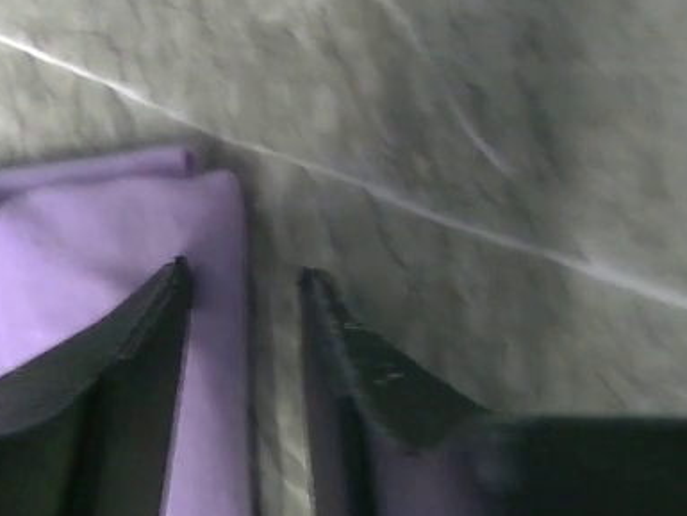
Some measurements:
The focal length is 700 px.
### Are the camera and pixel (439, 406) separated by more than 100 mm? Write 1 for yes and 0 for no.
0

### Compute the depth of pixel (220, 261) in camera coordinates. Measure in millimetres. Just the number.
152

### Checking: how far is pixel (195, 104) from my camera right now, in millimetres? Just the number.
158

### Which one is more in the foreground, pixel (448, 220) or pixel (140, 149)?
pixel (448, 220)

